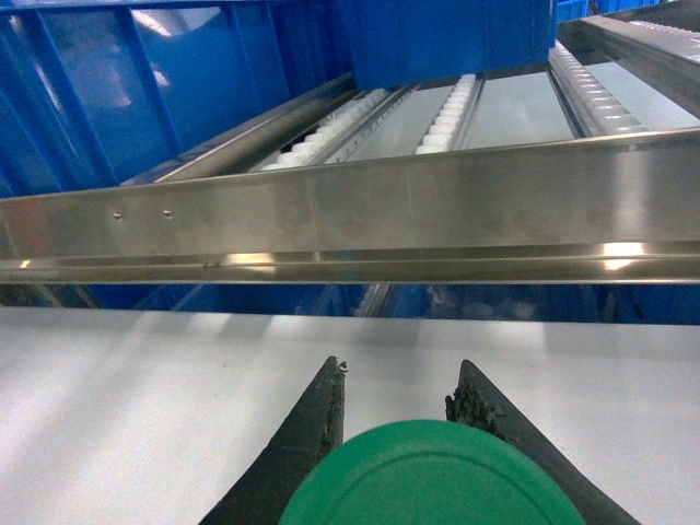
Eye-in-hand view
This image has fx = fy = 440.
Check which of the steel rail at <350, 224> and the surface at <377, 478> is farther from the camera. steel rail at <350, 224>
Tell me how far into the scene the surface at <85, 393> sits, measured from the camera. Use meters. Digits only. 0.445
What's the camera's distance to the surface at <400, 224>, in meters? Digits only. 0.306
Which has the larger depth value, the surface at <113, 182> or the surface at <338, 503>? surface at <113, 182>
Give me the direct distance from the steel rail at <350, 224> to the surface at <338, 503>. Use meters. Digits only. 0.265
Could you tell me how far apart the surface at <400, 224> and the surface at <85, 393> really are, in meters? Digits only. 0.376
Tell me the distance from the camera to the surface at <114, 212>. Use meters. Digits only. 0.393
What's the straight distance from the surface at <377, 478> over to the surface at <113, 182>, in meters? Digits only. 0.388
